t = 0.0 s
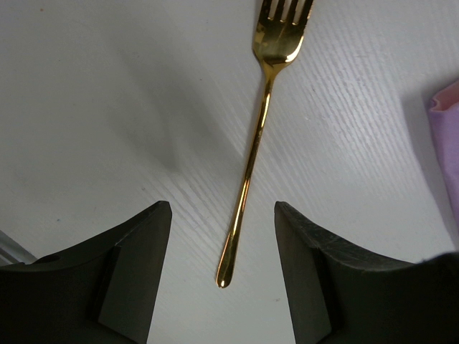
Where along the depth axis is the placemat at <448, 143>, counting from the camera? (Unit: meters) Estimated at 0.153 m.
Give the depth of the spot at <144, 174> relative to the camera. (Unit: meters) 0.167 m, roughly.
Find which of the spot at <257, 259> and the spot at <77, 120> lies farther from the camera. I think the spot at <257, 259>.
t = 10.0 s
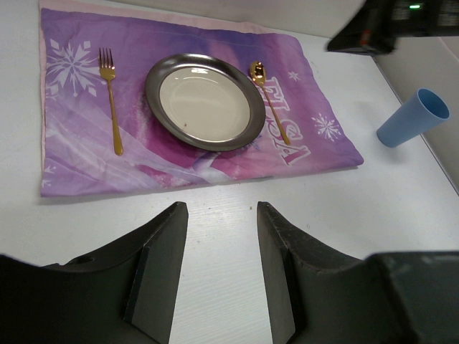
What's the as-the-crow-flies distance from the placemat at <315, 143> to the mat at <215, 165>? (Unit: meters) I'd say 0.234 m.
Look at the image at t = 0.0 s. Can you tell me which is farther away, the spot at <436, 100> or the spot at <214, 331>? Farther: the spot at <214, 331>
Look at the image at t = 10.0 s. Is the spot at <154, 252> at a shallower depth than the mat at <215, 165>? yes
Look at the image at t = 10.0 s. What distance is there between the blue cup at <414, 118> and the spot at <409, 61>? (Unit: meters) That's roughly 0.346 m.
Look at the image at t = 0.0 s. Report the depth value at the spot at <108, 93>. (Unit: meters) Its depth is about 0.146 m.
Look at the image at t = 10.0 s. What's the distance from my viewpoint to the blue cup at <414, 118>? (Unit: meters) That's 0.590 m.
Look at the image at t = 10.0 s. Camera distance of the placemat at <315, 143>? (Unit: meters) Looks like 0.575 m.
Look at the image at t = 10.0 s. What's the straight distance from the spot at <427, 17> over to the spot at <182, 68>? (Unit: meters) My estimate is 0.384 m.
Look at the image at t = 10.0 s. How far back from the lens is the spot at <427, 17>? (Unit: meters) Around 0.348 m.
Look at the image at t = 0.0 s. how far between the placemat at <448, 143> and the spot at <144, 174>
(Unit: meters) Just about 0.173 m.
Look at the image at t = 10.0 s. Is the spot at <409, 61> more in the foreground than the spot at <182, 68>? no
